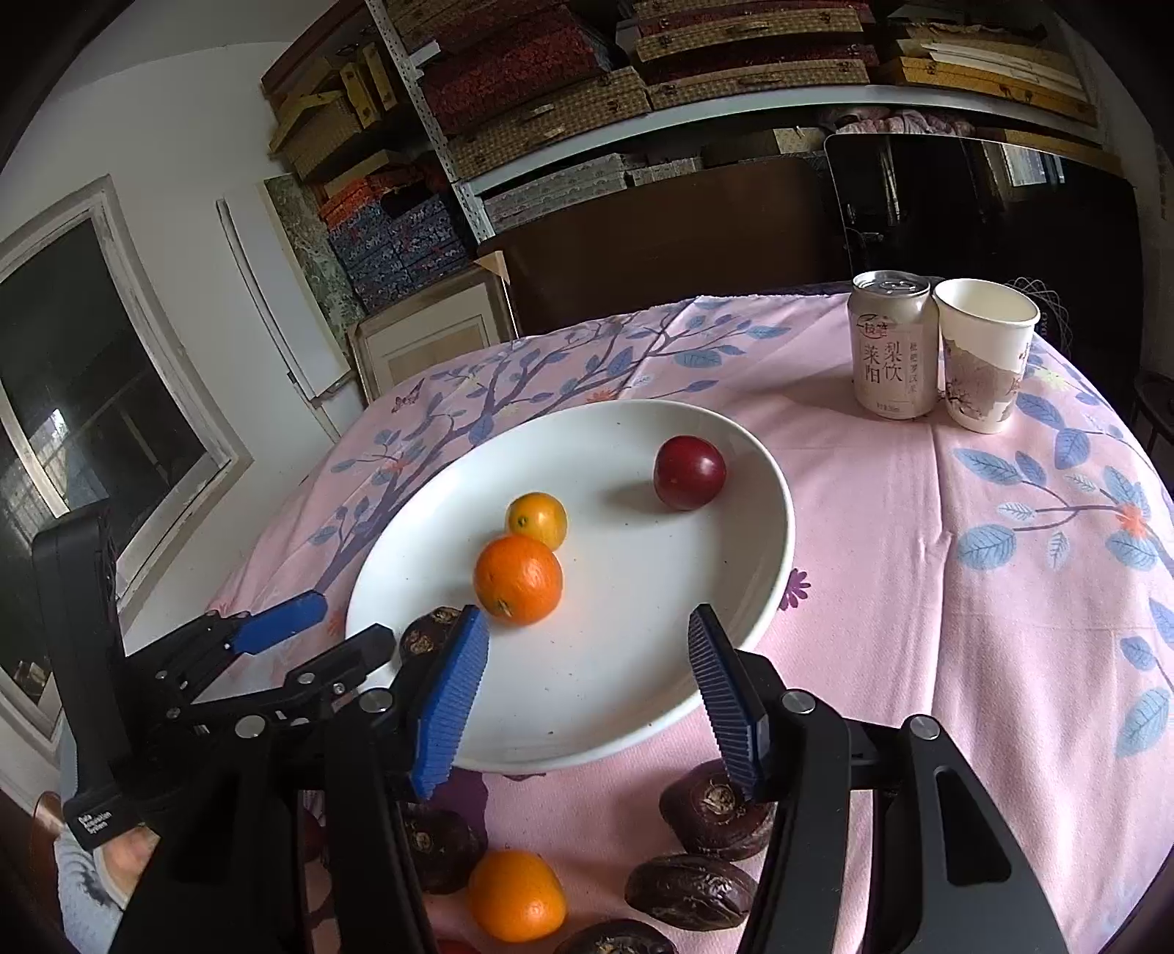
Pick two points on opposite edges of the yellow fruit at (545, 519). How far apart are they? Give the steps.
Real size ≈ 3.5 cm
Endpoints: (510, 506), (566, 528)
Size in the image = √((566 − 510)² + (528 − 506)²) = 60 px
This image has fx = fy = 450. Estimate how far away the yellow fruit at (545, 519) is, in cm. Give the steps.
Distance from the camera = focal length × real size ÷ size in the image = 450 × 3.5 ÷ 60 = 26.2 cm
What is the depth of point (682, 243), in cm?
93.3
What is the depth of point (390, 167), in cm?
114.7
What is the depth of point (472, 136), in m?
0.857
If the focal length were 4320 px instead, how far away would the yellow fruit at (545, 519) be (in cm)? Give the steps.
Distance from the camera = focal length × real size ÷ size in the image = 4320 × 3.5 ÷ 60 = 252.0 cm
